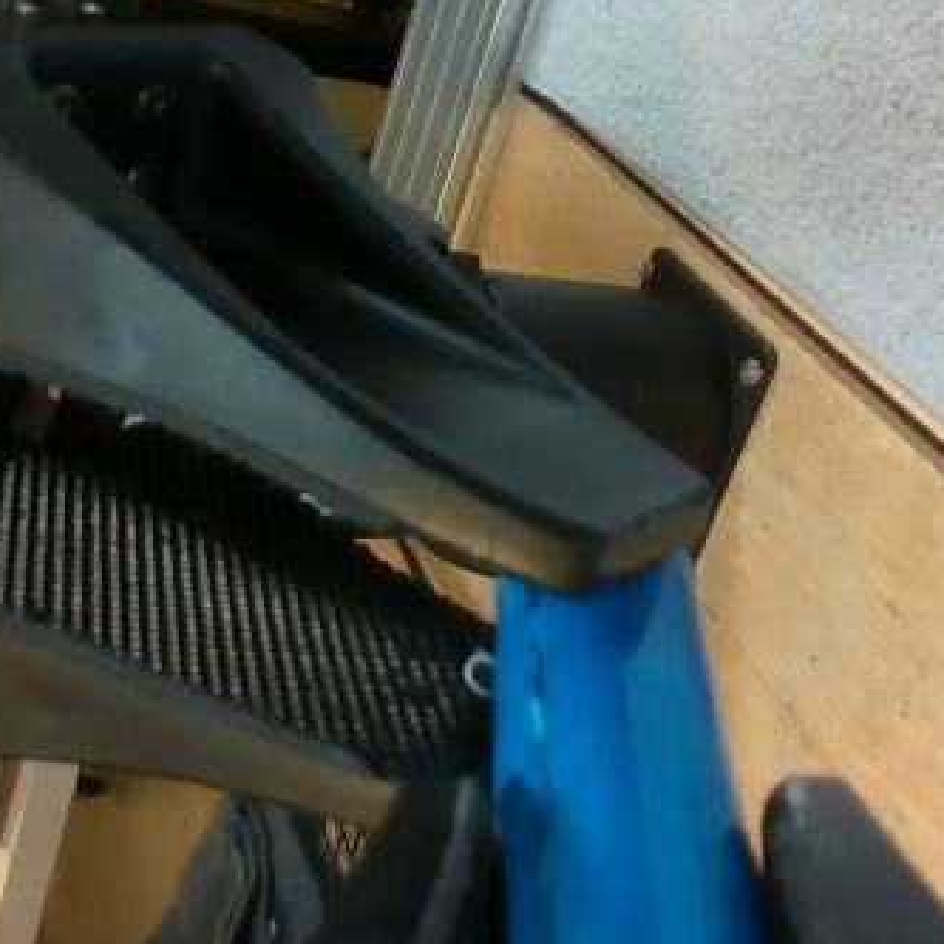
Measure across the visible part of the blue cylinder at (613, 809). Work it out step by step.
Real size ≈ 1.4 cm
Endpoints: (501, 816), (733, 803)
Apparent size = √((733 − 501)² + (816 − 803)²) = 232 px
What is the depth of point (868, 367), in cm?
49.4
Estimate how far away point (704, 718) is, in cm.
11.5
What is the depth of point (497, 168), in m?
0.70
